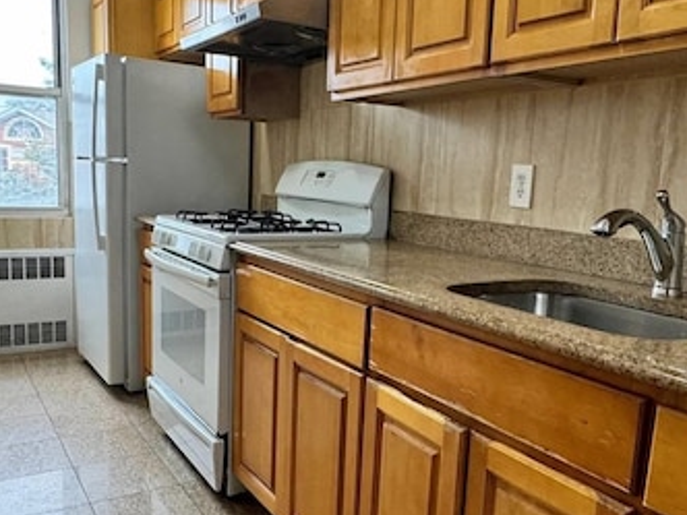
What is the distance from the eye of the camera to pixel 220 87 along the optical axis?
2.97 metres

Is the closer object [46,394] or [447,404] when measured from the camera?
[447,404]

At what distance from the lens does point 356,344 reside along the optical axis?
1477 mm

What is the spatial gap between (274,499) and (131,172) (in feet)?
6.00

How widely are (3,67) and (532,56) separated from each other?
141 inches

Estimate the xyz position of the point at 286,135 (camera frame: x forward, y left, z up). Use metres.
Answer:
(3.05, 0.27, 0.58)

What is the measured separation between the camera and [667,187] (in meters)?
1.45

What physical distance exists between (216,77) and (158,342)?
1.26 meters

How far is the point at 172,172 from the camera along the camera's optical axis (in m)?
3.17

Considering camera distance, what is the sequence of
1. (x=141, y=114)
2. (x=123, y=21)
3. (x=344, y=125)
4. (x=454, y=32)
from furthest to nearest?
(x=123, y=21) > (x=141, y=114) > (x=344, y=125) > (x=454, y=32)

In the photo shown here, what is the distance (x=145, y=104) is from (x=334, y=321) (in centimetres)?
197

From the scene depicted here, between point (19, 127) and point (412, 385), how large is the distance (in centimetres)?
356

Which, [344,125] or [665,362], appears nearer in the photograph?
[665,362]

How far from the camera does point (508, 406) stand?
108 cm

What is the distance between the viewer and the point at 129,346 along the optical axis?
127 inches

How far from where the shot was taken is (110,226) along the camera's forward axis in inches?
122

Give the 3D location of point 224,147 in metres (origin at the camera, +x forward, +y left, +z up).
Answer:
(3.29, 0.61, 0.56)

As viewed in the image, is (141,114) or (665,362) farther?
(141,114)

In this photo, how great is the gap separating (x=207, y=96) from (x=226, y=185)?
1.49 feet

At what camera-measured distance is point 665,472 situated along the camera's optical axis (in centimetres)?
84

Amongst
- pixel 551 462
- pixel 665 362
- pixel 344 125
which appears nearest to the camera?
pixel 665 362

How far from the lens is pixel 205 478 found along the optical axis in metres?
2.25

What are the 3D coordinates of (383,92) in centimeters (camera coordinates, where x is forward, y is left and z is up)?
(191, -12, 50)
